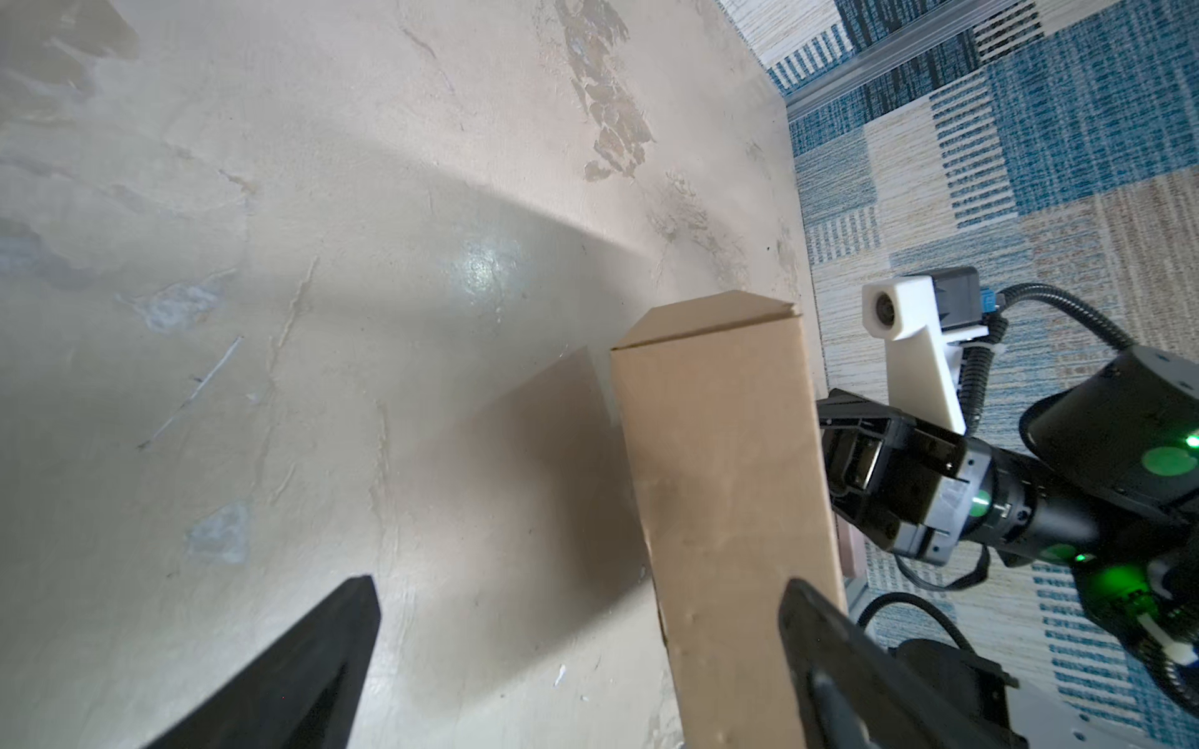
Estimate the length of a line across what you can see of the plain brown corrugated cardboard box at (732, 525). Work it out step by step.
True span ≈ 5.6 cm
Edges: (646, 543), (829, 507)
Span in pixels = √((829 − 646)² + (543 − 507)²) = 187 px
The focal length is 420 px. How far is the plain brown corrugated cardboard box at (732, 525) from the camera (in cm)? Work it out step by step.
Distance = focal length × true span / span in pixels = 420 × 5.6 / 187 = 12.6 cm
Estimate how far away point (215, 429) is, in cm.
13.7
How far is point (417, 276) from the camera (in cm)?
19.5
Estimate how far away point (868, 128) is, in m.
0.679
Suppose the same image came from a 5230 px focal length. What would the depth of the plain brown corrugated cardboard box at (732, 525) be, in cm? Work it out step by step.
Distance = focal length × true span / span in pixels = 5230 × 5.6 / 187 = 156.6 cm
